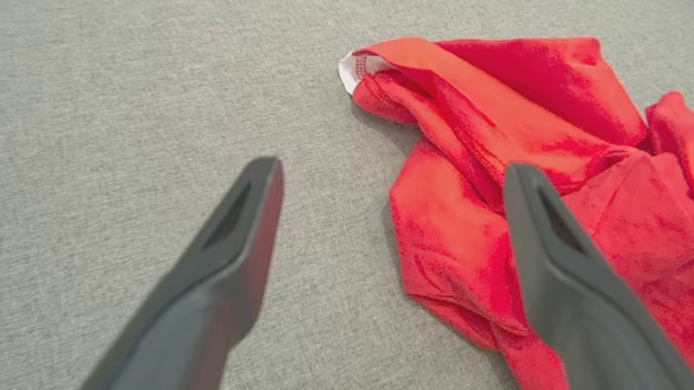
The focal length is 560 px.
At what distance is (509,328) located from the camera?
0.221 meters

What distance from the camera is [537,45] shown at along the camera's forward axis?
0.852 feet

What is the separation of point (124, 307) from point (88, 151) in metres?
0.081

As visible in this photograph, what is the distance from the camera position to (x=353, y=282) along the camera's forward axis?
24.9cm

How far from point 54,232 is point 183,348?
0.198 m

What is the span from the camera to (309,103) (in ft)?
0.983

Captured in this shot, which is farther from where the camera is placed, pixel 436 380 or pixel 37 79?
pixel 37 79

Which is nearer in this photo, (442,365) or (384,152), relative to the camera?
(442,365)

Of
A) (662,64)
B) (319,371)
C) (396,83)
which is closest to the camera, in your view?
(319,371)

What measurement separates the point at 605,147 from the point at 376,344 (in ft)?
0.453

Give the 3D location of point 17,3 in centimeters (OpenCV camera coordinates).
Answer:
(-19.3, -11.2, 31.6)

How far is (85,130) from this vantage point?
0.882 feet

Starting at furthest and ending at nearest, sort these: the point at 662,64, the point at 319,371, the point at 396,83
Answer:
the point at 662,64
the point at 396,83
the point at 319,371

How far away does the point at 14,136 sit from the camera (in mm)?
262

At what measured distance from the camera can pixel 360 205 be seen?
26.9 centimetres

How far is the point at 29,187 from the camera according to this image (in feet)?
0.817

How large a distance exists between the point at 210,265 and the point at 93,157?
20.8 cm

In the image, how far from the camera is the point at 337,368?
0.230 meters

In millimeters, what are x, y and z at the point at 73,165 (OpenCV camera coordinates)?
(-127, -14, 258)

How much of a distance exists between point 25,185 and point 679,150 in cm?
28.7

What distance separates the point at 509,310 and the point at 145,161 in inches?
7.01

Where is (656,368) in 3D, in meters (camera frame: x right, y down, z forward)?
(0.036, 0.020, 0.064)
